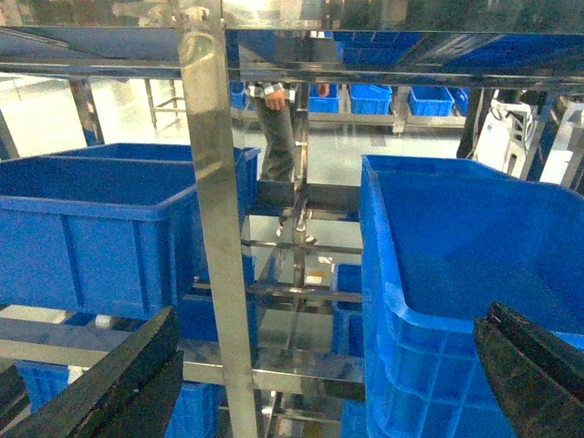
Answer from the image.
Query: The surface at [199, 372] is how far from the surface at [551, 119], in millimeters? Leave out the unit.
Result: 1013
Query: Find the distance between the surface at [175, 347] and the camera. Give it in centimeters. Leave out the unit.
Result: 9.9
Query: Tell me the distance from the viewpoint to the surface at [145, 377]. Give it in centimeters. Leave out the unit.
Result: 8.0
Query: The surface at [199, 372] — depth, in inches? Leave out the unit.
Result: 18.4
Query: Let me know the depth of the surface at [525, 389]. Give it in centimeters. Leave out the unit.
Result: 8.5
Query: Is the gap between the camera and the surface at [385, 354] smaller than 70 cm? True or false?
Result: True
